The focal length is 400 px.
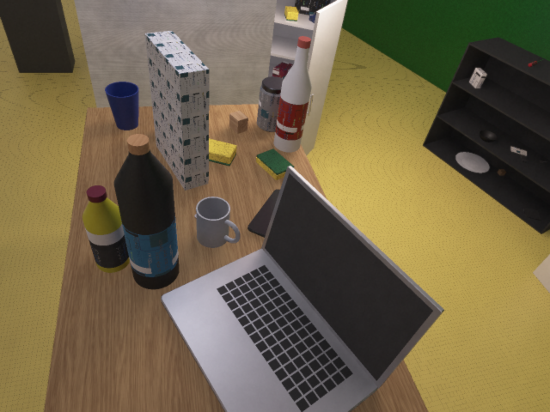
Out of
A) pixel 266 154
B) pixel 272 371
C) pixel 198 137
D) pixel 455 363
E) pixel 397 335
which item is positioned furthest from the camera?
pixel 455 363

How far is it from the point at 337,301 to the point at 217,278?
23.5 cm

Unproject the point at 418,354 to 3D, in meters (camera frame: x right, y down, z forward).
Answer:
(0.550, 0.570, 1.543)

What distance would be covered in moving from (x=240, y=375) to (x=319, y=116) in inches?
70.85

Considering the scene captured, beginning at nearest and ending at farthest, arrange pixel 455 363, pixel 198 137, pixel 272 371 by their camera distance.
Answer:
pixel 272 371, pixel 198 137, pixel 455 363

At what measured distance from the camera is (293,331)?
2.360 feet

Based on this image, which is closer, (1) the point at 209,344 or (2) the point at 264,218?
(1) the point at 209,344

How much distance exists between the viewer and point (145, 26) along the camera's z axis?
126.2 centimetres

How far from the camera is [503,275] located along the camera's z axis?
188.2 centimetres

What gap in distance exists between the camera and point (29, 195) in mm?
1892

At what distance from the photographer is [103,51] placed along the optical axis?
50.53 inches

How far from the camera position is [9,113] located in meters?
2.323

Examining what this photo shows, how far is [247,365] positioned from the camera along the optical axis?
2.189ft

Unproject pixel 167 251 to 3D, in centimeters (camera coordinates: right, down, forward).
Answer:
(-18.8, 7.9, 70.5)

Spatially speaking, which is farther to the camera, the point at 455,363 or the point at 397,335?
the point at 455,363

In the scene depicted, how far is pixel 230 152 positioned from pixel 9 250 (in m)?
1.200

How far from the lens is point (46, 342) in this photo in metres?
1.410

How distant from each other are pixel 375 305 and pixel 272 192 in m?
0.433

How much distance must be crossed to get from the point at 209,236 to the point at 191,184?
0.622 feet

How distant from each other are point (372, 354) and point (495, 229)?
1.758 meters

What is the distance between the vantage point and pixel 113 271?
77.6cm

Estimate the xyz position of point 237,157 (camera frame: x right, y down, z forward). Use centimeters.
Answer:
(-10.0, -13.0, 108.1)

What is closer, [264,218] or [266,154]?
[264,218]
